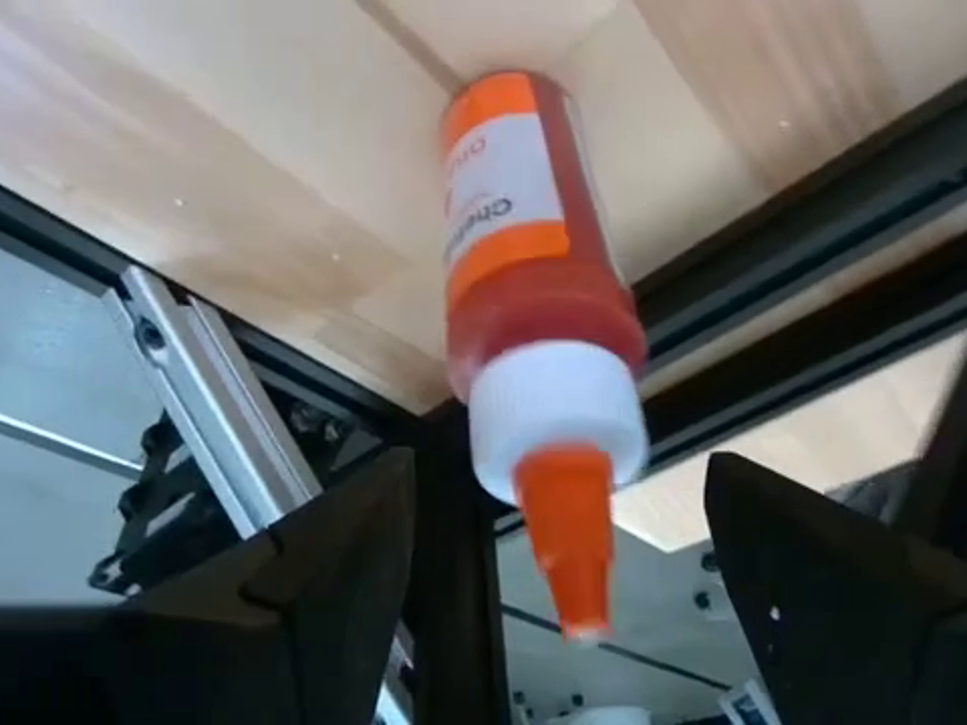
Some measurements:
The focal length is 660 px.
**lateral offset of the orange sauce bottle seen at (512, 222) from the gripper fingers?**
9 millimetres left

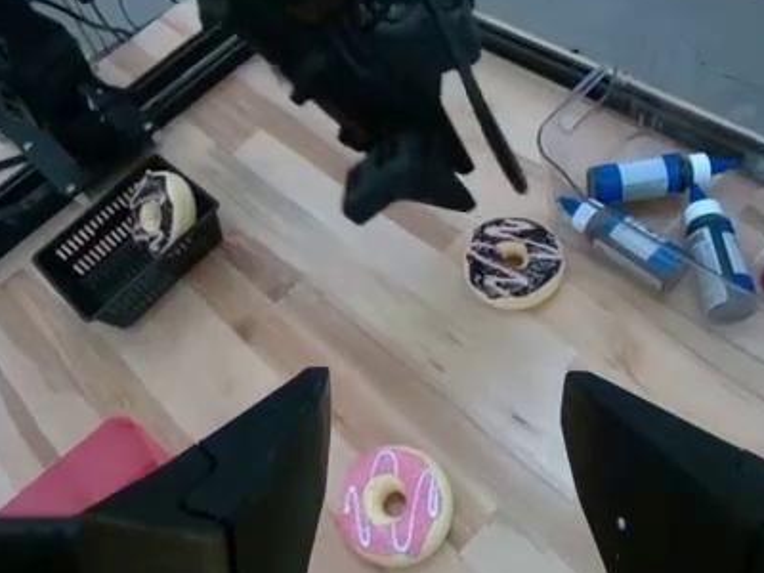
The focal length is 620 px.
**lateral offset of the pink frosted donut seen at (394, 503) from the gripper fingers?**
8 millimetres left

